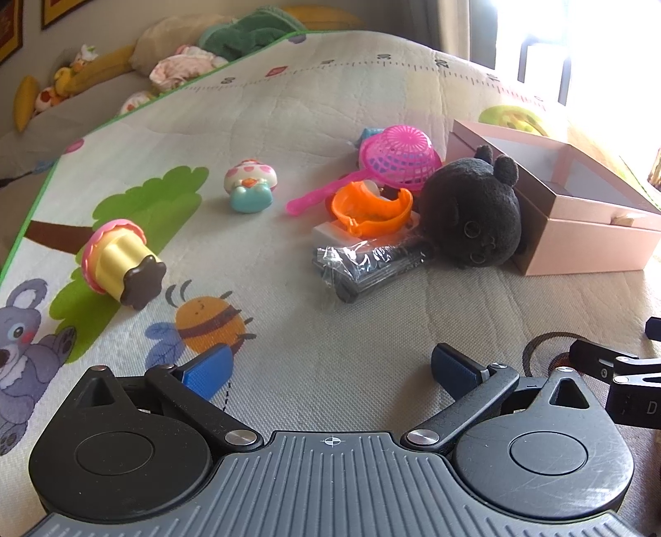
Of the mushroom toy seen at (x=250, y=190) and the spot at pixel (x=488, y=190), the camera is closer to the spot at pixel (x=488, y=190).
Between the orange toy seen at (x=372, y=206) and the pink strainer seen at (x=396, y=157), the more distant from the lens is the pink strainer.
Seen from the camera, the cupcake toy seen at (x=120, y=264) lies at a depth of 15 centimeters.
The range from the camera to the black plush seen at (x=471, y=218) is 17 centimeters.
Between the spot at pixel (x=219, y=39) and the spot at pixel (x=252, y=171), the one that comes first in depth is the spot at pixel (x=252, y=171).
Measured from the camera, the farther of the spot at pixel (x=491, y=168) and the spot at pixel (x=347, y=134) is the spot at pixel (x=347, y=134).
The camera's distance to the spot at pixel (x=193, y=300) comes out to 18 centimeters.
